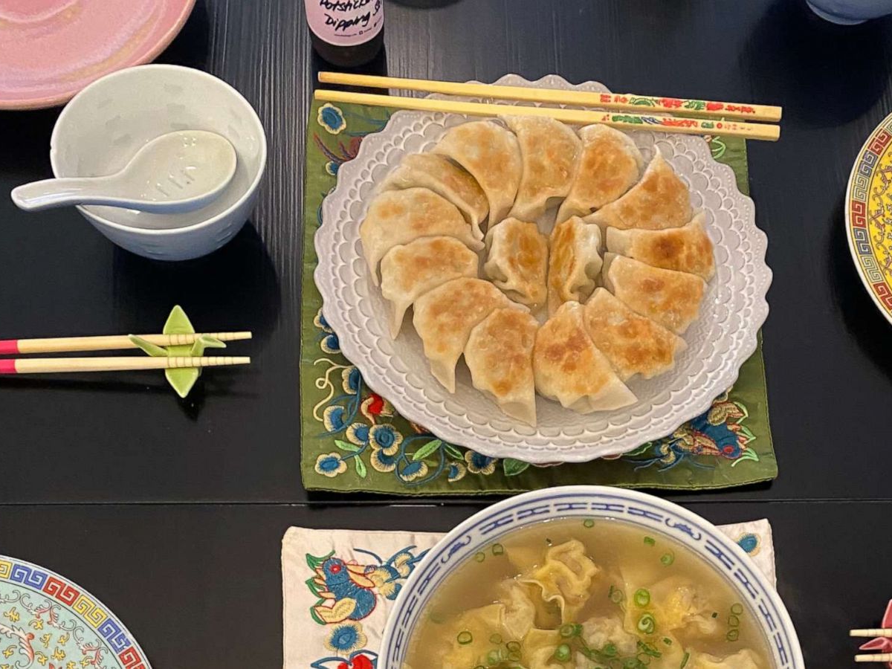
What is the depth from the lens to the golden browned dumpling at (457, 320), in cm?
55.8
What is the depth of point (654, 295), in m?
0.578
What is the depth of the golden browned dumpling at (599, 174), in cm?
60.5
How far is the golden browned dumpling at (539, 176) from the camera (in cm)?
60.6
